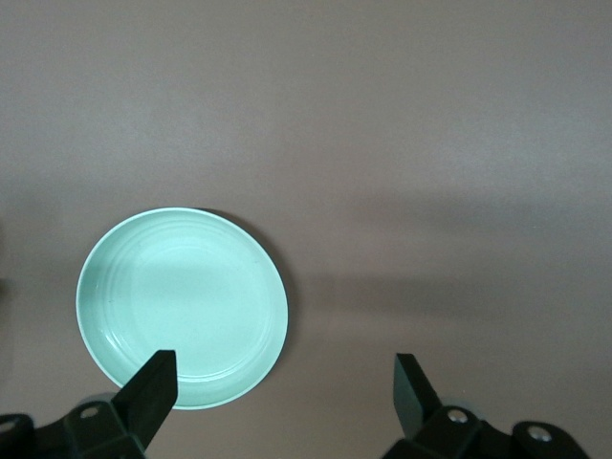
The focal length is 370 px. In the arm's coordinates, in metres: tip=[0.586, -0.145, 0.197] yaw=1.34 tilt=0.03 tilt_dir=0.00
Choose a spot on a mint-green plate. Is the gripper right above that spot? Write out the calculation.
Mint-green plate: pixel (177, 279)
Spot straight below the gripper: (297, 271)
Gap right in the image ≈ -0.117 m
Gap up in the image ≈ -0.004 m
Image right, in the arm's axes = (cos(yaw), sin(yaw)) = (cos(1.34), sin(1.34)) = (0.229, 0.973)
Image up, in the arm's axes = (-sin(yaw), cos(yaw)) = (-0.973, 0.229)
Move = gap right × image right + gap up × image up = -0.117 × (0.229, 0.973) + (-0.004) × (-0.973, 0.229) = (-0.023, -0.115) m
Target = tip + move = (0.586, -0.145) + (-0.023, -0.115) = (0.563, -0.260) m
Distance to move = √((-0.023)² + (-0.115)²) = 0.117 m
Lined up (within 0.02 m)? 0.117 ≥ 0.02, so no
